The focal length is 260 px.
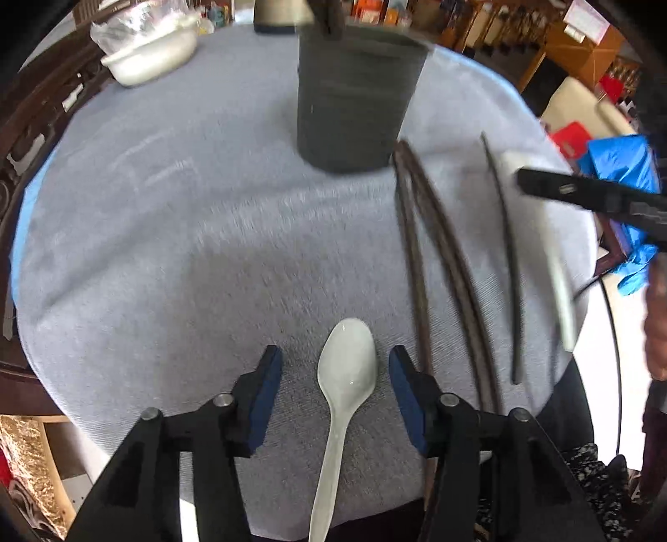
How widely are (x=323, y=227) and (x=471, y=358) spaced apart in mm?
105

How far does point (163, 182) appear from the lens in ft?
0.431

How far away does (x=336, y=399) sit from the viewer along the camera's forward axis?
102 mm

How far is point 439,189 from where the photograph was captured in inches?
5.98

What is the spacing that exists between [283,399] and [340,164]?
0.433ft

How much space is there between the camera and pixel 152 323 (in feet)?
0.341

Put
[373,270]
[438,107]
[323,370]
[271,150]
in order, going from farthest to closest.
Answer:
[438,107]
[271,150]
[373,270]
[323,370]

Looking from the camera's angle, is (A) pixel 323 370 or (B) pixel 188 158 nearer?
(A) pixel 323 370

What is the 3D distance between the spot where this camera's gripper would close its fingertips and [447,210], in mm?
112

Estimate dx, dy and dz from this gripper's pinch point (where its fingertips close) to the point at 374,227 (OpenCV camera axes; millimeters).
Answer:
(22, -67, 4)

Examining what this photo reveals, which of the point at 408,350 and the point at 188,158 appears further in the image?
the point at 188,158

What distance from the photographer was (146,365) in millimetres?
97

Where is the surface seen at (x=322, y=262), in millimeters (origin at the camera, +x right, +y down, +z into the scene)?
(-5, -12, 125)

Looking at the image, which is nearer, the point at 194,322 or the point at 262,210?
the point at 194,322

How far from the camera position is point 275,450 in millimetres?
94

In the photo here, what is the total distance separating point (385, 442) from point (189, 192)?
0.567 feet

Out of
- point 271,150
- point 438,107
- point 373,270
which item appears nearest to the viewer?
point 373,270

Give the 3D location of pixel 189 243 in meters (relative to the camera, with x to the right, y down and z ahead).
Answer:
(-0.076, -0.023, 0.120)

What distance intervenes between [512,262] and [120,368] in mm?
244

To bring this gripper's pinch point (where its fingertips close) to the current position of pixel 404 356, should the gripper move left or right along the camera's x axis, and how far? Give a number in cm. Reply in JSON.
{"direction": "right", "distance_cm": 3.0}

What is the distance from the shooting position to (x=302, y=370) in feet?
0.353

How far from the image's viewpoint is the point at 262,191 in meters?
0.135

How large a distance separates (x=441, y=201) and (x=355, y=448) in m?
0.149

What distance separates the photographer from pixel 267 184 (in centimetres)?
13.7

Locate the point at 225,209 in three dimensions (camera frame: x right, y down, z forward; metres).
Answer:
(-0.060, -0.043, 0.128)

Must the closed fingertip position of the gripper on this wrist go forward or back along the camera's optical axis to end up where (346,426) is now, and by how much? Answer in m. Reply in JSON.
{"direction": "back", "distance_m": 0.031}

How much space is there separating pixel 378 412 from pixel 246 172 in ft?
0.492
